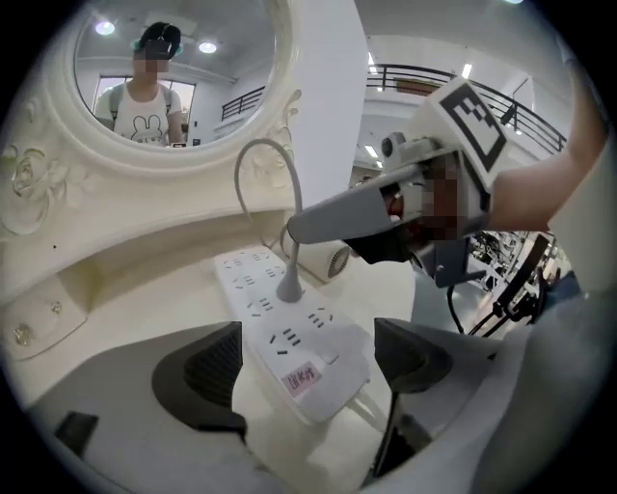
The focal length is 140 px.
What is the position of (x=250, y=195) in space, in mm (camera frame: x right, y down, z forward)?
(-149, -131, 342)

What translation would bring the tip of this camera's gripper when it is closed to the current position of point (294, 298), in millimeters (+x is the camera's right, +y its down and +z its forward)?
(-24, 3, 42)

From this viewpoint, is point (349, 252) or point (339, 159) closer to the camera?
point (349, 252)

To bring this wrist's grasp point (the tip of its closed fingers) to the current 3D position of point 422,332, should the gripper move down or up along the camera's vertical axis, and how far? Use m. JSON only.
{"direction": "up", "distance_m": 0.019}

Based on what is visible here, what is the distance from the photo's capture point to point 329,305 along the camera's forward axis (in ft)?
0.511

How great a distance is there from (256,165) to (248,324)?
0.357 m

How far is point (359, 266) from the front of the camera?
11.26 inches

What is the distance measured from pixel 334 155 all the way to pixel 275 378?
82.1cm

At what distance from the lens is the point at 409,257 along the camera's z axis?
0.139 metres

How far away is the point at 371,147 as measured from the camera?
3792 millimetres

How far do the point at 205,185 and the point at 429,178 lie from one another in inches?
13.65

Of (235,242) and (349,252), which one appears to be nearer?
(349,252)

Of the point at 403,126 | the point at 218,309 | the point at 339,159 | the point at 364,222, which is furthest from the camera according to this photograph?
the point at 403,126

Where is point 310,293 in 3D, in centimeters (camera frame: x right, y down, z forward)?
(0.2, 5.5, 16.6)

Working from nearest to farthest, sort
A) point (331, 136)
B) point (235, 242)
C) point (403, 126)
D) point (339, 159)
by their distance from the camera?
point (235, 242), point (331, 136), point (339, 159), point (403, 126)

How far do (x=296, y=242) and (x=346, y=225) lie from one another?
4.9 centimetres

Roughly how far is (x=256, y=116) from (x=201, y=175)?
0.625 ft

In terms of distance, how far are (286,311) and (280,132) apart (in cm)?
42.9

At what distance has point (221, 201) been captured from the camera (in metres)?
0.282

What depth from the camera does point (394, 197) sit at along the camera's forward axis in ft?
0.321

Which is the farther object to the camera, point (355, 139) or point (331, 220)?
point (355, 139)

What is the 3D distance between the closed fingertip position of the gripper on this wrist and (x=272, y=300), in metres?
0.061

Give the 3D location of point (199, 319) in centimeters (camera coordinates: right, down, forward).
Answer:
(-12.4, 8.3, 13.2)

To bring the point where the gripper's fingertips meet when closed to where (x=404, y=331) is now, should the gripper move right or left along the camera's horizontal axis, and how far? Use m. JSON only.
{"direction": "right", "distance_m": 0.032}

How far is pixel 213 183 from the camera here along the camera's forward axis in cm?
25.7

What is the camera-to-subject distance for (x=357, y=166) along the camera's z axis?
422.9 centimetres

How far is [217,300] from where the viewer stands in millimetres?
161
